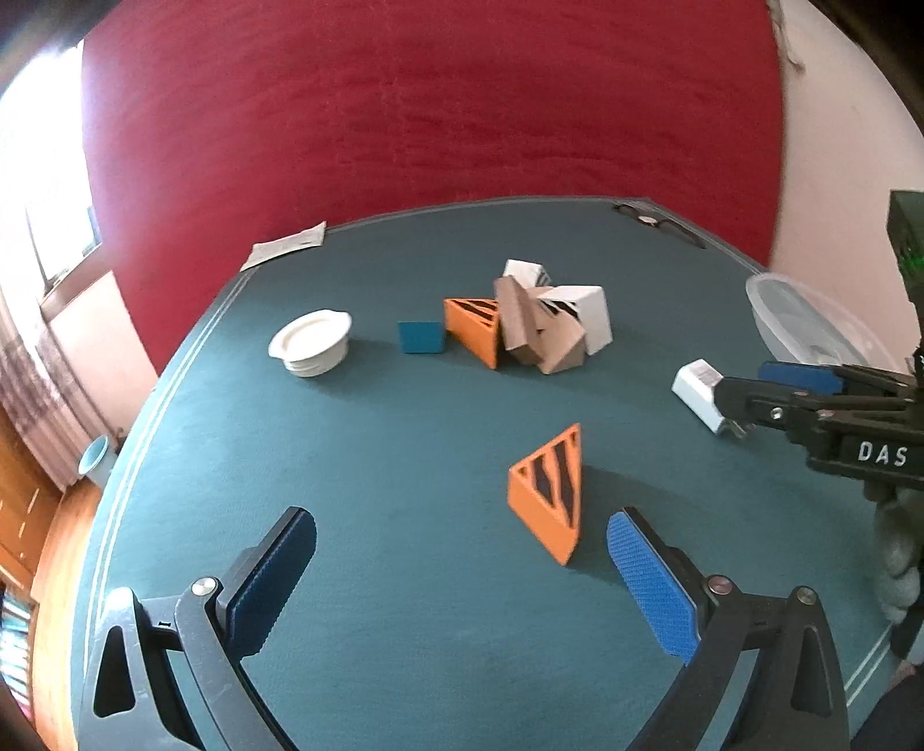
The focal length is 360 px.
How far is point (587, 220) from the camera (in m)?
0.447
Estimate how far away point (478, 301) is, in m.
0.235
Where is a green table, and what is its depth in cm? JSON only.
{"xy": [403, 438], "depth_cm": 19.3}
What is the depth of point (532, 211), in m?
0.482
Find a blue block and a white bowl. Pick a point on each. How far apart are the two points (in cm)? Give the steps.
Blue block: pixel (421, 337), depth ≈ 23.5 cm
White bowl: pixel (312, 343), depth ≈ 23.7 cm
Gap in the image plane ≈ 8.0 cm
Depth gap = 23.7 - 23.5 = 0.2 cm
Distance = √(gap in the image plane² + depth gap²) = √(8.0² + 0.2²) = 8.0 cm
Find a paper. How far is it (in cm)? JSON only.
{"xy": [286, 246], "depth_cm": 48.6}
